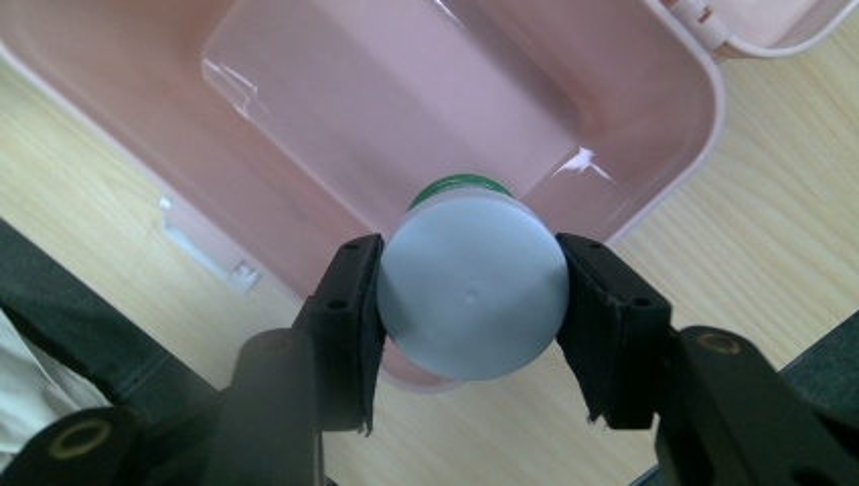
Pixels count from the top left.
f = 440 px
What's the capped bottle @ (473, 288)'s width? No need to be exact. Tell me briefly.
To fit around the capped bottle @ (473, 288), the fingers should spread 0.04 m.

